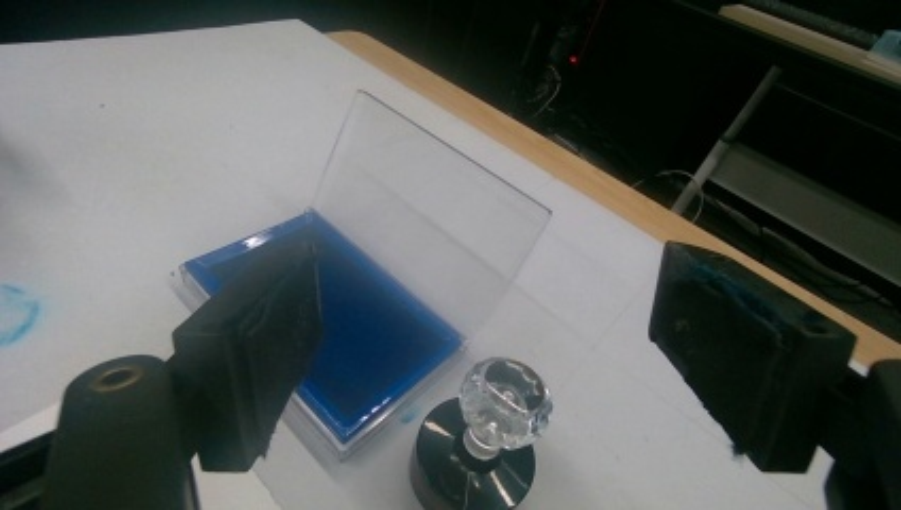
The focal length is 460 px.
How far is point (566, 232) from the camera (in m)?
0.372
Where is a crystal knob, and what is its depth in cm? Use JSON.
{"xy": [504, 396], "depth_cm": 16.4}
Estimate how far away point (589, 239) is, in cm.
37.2
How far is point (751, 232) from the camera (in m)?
1.592
